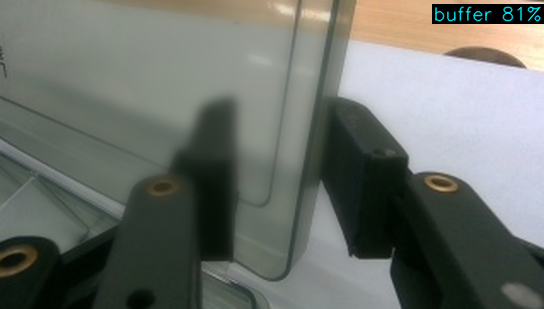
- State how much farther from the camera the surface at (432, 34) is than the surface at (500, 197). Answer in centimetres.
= 10.2
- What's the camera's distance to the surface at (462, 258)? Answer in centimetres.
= 5.6
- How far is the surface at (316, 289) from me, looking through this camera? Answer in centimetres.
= 13.6
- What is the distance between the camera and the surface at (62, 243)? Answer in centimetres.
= 15.2
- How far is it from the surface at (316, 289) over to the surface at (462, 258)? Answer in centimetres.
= 8.8
